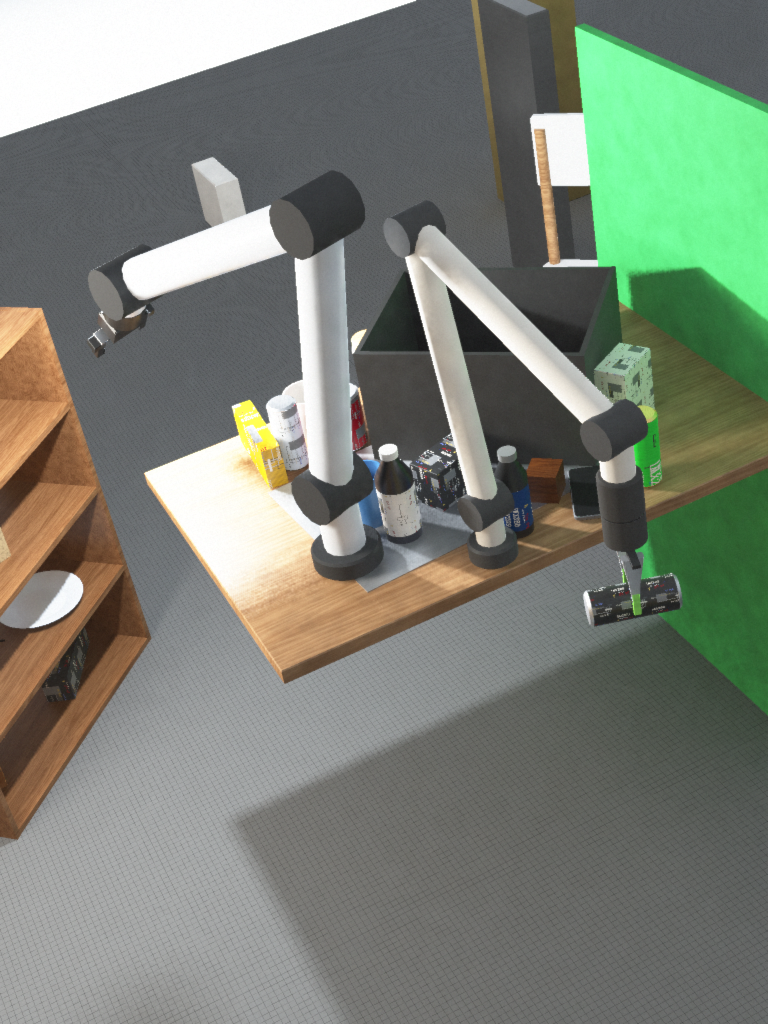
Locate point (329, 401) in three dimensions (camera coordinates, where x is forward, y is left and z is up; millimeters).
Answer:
(2347, 81, 164)

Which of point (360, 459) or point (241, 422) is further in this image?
point (241, 422)

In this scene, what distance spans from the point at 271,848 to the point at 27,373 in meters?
1.12

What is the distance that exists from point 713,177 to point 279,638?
3.468ft

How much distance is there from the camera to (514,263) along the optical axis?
4.97 m

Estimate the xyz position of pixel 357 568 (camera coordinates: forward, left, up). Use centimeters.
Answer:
(254.2, 4.3, -9.1)

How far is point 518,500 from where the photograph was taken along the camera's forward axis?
252.7 cm

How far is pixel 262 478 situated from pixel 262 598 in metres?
0.35

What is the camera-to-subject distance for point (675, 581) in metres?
2.25

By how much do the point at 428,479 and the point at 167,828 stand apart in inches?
42.63

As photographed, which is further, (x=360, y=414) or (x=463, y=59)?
(x=463, y=59)

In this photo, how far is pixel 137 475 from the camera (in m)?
4.38

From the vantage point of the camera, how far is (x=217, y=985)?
292.9 centimetres

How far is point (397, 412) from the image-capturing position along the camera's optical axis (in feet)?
9.02

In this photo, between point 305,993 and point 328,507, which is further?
point 305,993

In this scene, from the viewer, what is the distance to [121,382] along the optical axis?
189.69 inches

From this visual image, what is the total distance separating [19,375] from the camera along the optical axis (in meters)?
3.38
